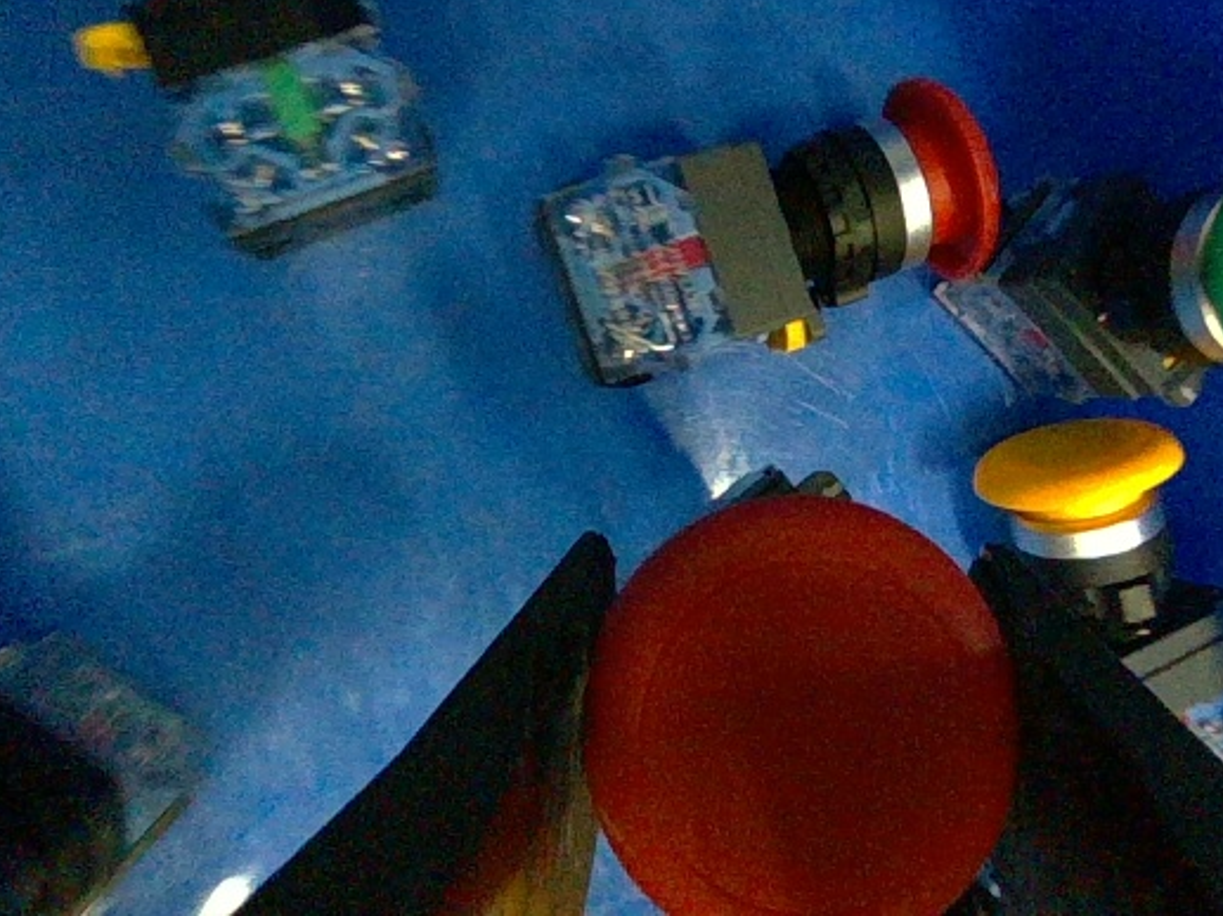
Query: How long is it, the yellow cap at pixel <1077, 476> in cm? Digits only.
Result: 3.6
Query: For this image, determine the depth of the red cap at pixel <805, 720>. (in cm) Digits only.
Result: 7.9
